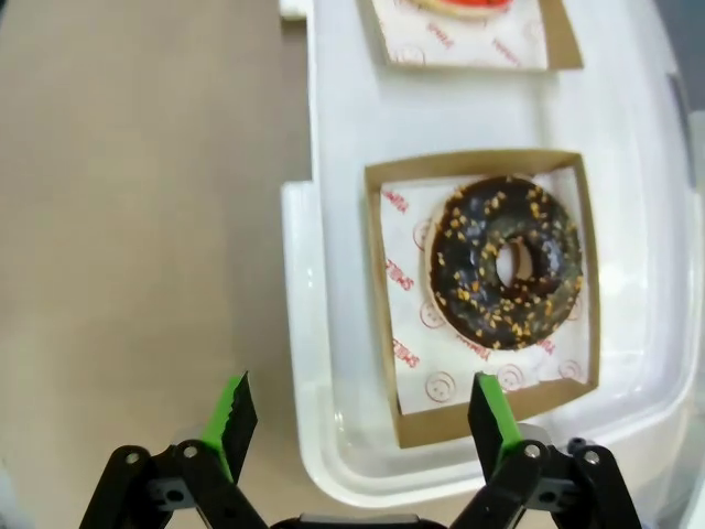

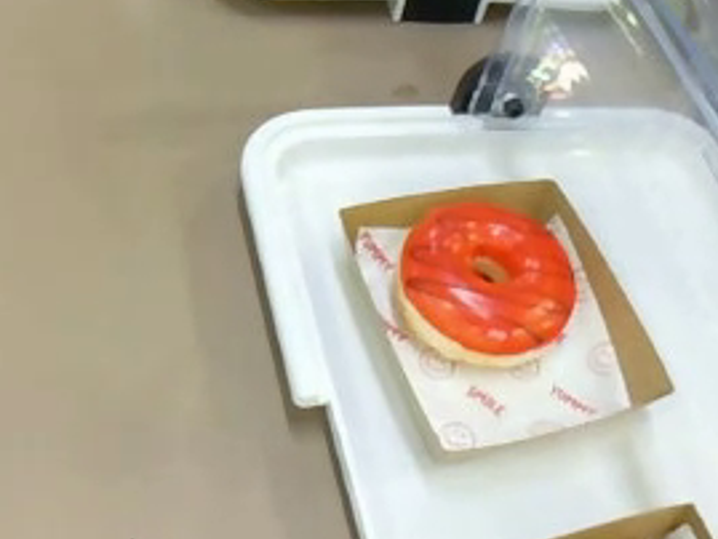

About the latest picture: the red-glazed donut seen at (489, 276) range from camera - 47.6 centimetres.
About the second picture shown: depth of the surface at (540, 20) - 49.6 centimetres.
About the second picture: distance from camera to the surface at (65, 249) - 48.1 centimetres.
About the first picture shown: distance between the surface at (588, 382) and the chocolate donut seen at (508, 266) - 9.4 centimetres.
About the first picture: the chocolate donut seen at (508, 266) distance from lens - 20.2 centimetres.
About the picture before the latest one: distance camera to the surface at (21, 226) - 19.2 centimetres.
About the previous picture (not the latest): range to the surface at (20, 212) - 19.2 centimetres.
